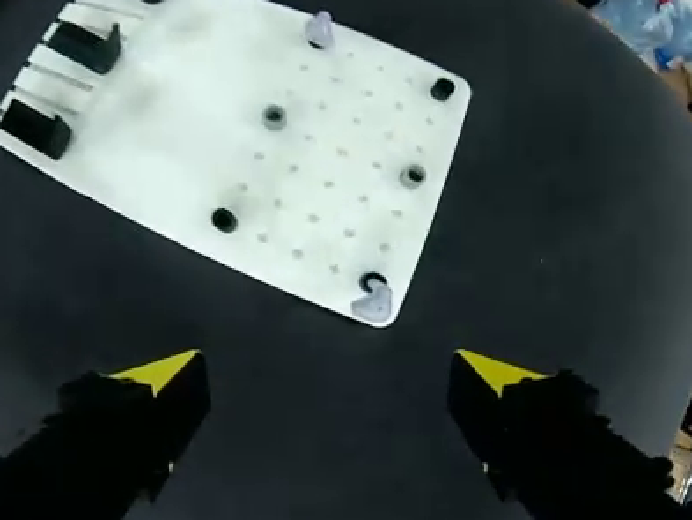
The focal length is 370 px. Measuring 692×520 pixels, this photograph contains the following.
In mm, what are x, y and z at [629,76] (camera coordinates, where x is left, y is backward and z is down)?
(-271, -244, -165)

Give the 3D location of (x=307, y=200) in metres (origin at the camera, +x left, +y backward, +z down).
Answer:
(0.020, -0.190, -0.031)

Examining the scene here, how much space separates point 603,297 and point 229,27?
0.311 meters

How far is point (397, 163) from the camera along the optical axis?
19.9 centimetres

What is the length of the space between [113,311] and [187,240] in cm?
6.2

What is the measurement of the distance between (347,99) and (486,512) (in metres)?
0.285

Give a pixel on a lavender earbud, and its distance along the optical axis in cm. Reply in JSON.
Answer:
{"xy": [374, 298], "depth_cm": 16.0}

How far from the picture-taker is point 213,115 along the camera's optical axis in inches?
7.25

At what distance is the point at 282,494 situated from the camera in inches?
7.31

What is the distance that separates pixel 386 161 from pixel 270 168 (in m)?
0.063

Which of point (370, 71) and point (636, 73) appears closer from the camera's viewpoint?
point (370, 71)

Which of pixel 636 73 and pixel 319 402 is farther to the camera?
pixel 636 73

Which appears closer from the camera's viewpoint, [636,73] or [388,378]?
[388,378]

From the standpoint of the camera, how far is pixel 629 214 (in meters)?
0.231

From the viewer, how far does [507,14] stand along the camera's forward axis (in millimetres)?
225

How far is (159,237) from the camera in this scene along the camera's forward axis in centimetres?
18.2

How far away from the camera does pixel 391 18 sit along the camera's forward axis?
21.1 cm

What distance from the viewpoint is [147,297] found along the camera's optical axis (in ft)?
0.593
